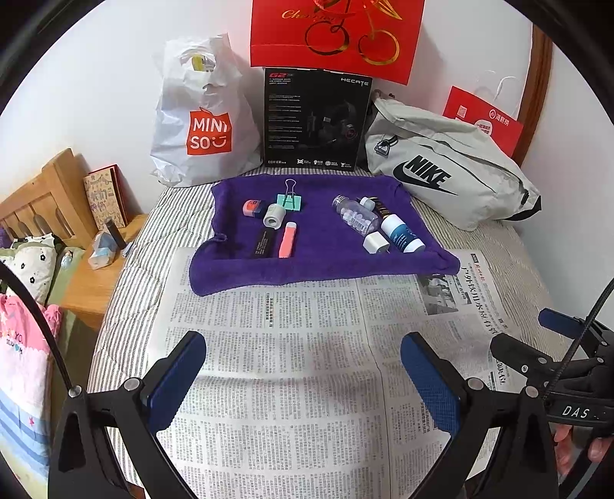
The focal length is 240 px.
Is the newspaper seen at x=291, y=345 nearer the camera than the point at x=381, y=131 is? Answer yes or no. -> Yes
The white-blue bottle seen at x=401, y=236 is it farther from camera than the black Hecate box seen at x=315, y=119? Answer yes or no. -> No
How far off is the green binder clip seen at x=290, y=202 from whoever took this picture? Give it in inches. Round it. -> 16
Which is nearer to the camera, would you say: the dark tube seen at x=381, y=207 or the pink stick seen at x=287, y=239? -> pink stick
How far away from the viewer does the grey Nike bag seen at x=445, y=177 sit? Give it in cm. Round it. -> 38
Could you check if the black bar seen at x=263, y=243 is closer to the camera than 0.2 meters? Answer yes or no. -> No
